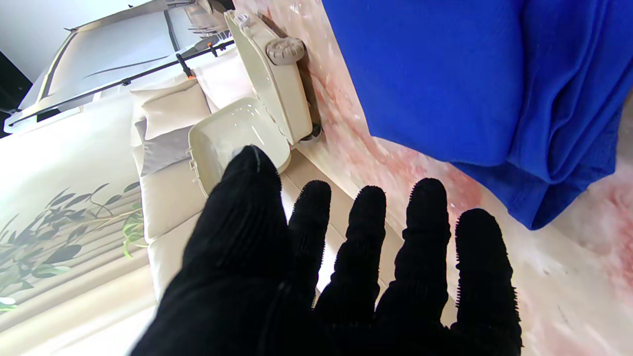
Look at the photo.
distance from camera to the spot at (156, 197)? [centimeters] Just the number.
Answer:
55.7
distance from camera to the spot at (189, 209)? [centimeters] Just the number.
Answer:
53.0
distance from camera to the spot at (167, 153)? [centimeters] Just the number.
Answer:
66.2
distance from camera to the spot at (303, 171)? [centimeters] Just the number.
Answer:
59.5
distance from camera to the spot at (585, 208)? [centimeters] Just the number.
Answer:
14.7
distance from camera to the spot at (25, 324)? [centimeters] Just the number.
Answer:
40.3
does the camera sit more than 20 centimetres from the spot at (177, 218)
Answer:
Yep
